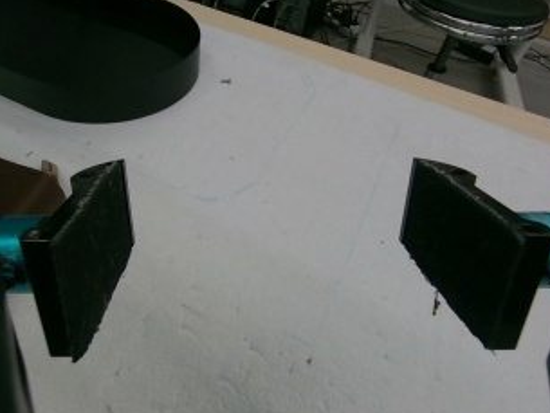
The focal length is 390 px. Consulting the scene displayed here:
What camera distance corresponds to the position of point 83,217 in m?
0.081

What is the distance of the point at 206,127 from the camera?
284mm

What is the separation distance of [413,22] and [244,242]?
6.674 feet

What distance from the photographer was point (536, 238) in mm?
78

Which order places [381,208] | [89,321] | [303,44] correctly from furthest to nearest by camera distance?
1. [303,44]
2. [381,208]
3. [89,321]

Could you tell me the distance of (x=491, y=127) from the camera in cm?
33.8

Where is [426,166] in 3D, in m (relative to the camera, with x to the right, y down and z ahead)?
(0.039, -0.010, 0.107)

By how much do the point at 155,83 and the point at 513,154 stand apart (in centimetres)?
27.3

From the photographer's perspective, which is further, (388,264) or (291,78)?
(291,78)

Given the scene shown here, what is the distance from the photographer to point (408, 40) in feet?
5.950

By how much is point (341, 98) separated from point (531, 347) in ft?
0.716

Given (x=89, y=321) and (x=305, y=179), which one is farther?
(x=305, y=179)

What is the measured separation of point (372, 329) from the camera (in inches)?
7.96

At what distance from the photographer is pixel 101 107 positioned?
0.258 metres

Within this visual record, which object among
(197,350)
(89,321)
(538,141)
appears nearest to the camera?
(89,321)

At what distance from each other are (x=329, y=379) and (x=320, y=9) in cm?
174.0

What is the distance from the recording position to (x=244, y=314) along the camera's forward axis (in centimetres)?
19.5

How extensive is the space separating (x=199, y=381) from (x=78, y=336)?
10.8 cm

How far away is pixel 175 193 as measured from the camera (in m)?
0.238

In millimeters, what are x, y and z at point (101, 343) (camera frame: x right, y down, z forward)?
(-80, 64, 173)

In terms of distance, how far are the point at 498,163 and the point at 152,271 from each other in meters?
0.261

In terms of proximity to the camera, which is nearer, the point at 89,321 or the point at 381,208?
the point at 89,321

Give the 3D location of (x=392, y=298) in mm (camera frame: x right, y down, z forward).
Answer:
(62, 49, 216)
